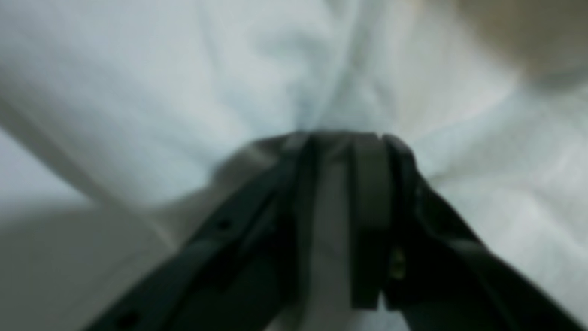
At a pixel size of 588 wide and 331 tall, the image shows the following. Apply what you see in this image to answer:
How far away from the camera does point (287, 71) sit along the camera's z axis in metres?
0.119

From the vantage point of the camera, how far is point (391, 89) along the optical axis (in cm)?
12.3

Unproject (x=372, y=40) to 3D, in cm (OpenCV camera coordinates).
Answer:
(2.4, -3.7, 12.2)

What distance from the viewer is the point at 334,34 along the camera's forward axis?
0.396 feet

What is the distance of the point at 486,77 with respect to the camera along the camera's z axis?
132 mm

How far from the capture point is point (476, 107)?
0.131m

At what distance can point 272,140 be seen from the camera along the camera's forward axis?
0.115 metres

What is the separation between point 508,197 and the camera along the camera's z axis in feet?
0.411

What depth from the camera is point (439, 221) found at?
0.079m

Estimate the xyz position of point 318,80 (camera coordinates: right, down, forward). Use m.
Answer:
(0.008, -0.024, 0.120)

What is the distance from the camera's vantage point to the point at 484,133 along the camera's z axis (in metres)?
0.127

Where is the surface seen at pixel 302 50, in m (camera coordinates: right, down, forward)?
(0.003, -0.033, 0.120)
